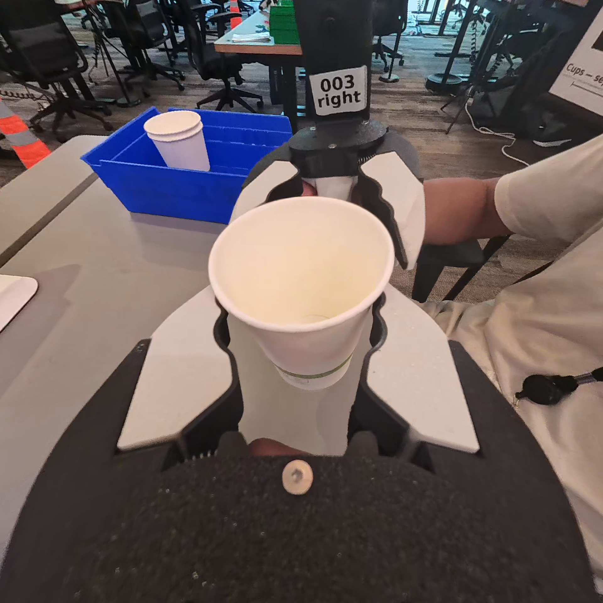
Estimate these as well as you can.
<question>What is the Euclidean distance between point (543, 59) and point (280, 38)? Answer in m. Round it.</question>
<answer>2.1 m</answer>
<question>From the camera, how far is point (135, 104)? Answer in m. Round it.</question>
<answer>2.7 m</answer>
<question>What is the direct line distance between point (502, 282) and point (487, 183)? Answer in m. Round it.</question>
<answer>1.2 m</answer>
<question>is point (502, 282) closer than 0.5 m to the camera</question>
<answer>No</answer>
